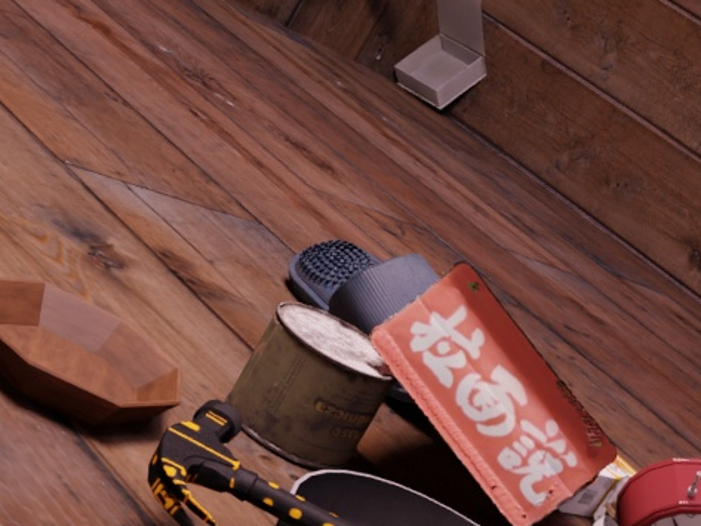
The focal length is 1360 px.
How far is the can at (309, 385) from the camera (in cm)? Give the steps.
Opposite edges: (346, 324), (274, 454)
Physical size ≈ 9.6 cm
Size in the image = √((346 - 274)² + (454 - 324)²) = 149 px
Depth = focal length × physical size / size in the image = 1360 × 9.6 / 149 = 87.6 cm
